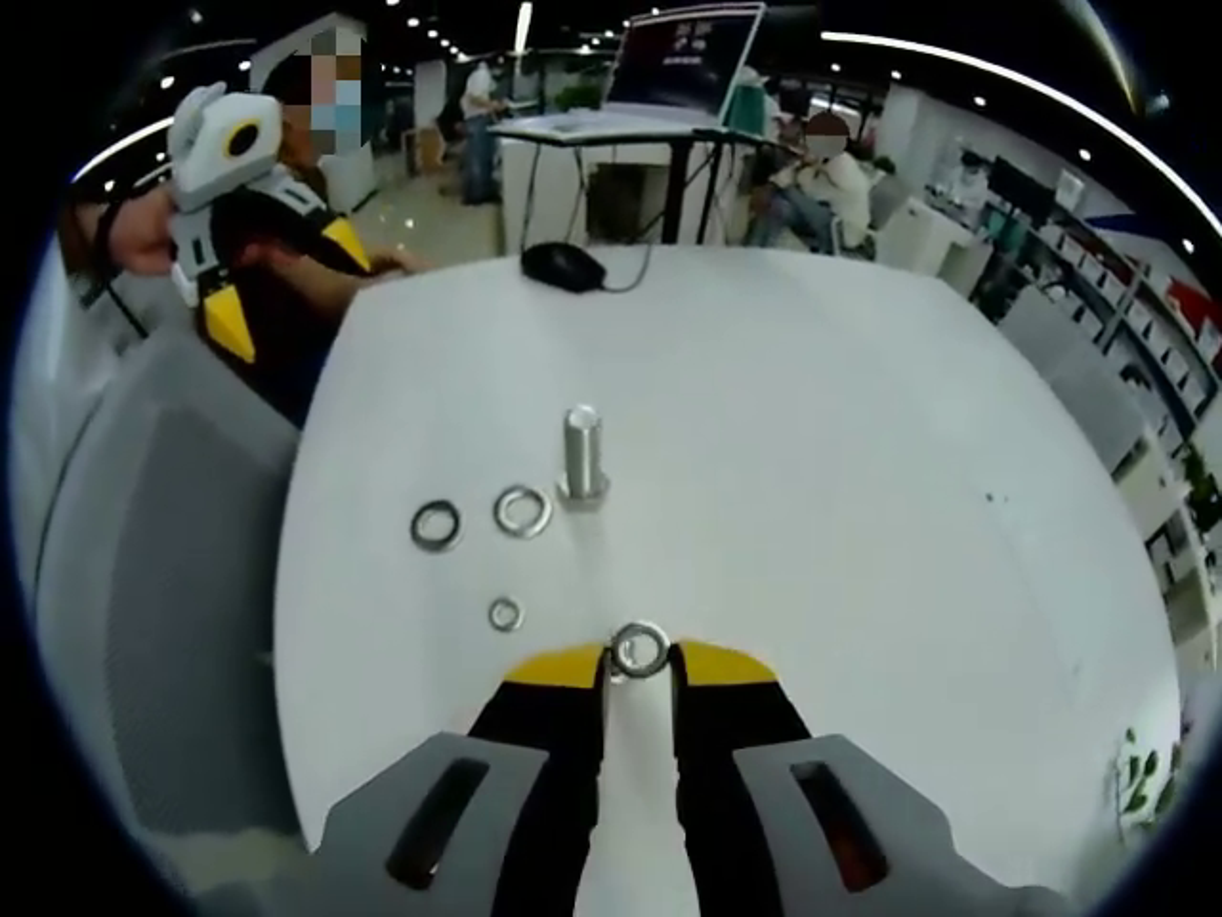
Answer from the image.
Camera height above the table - 212 mm
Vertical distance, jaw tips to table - 76 mm
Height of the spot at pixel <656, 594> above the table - 0 mm
